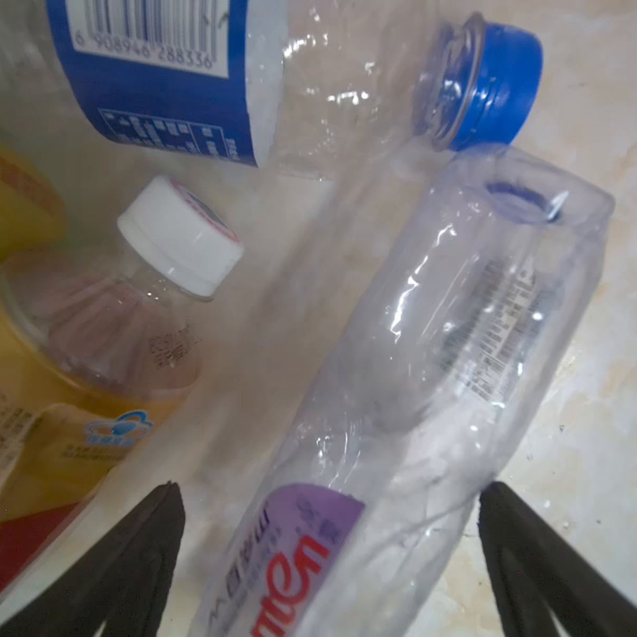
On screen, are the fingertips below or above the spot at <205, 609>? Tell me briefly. The fingertips appear above the spot at <205, 609> in the 2D image.
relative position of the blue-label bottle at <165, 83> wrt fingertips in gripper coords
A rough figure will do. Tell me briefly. 3 centimeters to the left, 9 centimeters up and 3 centimeters forward from the fingertips.
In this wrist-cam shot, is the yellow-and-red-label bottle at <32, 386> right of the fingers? No.
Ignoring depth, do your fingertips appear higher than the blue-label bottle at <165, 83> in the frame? No.
